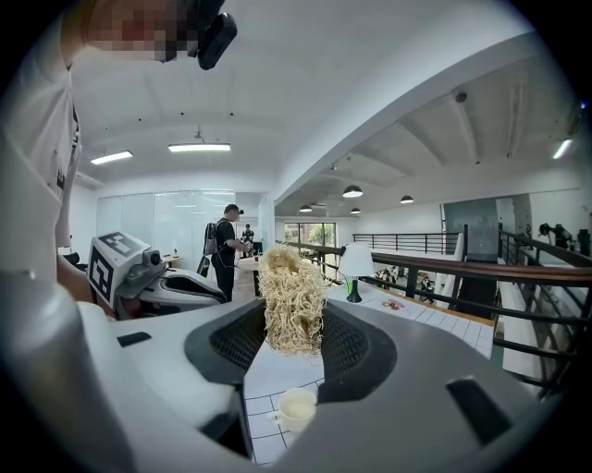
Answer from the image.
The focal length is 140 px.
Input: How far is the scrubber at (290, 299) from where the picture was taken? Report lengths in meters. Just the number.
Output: 0.089
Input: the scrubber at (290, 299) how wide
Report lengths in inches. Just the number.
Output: 1.6
